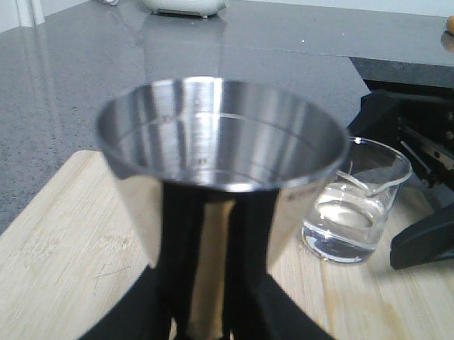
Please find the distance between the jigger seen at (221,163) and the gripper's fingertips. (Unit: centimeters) 4.0 cm
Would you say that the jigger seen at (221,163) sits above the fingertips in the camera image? yes
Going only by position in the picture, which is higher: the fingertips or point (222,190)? point (222,190)
